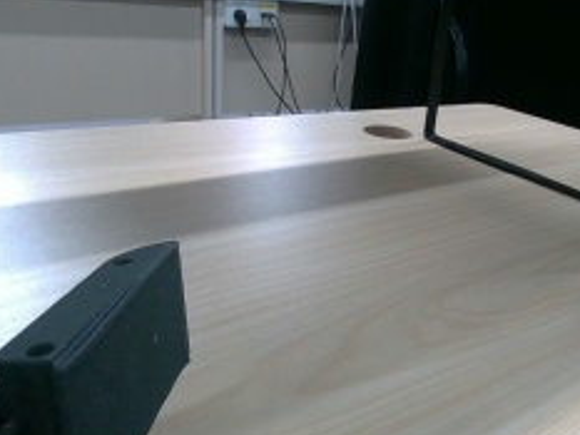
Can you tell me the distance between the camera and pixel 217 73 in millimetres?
1630

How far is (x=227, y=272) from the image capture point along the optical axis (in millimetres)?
248

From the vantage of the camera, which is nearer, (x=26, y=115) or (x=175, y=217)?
(x=175, y=217)

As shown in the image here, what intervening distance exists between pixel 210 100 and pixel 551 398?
1.564 meters

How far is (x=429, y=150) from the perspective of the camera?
459 mm

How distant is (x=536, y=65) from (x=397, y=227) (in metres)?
1.040

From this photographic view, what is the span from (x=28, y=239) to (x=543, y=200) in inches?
12.17

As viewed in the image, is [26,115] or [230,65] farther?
[230,65]

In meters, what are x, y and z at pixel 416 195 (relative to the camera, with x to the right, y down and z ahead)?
(0.085, -0.015, 0.355)

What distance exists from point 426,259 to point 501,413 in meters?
0.109

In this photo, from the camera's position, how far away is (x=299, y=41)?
1724 millimetres

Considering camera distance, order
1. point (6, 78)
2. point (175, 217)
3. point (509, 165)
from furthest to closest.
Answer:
1. point (6, 78)
2. point (509, 165)
3. point (175, 217)

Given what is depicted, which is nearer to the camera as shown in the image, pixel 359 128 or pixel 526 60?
pixel 359 128

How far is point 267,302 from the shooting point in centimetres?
22.7

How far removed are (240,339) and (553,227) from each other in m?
0.215

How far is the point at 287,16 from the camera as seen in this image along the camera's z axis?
167.1 centimetres

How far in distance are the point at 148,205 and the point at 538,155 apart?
1.116 ft

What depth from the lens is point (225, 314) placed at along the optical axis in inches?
8.54

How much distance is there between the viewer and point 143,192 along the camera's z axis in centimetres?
32.9

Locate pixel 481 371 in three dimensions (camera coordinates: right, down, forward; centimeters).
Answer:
(7.0, 5.6, 18.8)

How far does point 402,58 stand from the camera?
149.4cm

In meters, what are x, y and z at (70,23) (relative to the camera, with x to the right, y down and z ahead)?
(-0.530, -0.476, 1.411)

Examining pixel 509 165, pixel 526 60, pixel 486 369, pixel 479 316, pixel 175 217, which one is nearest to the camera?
pixel 486 369
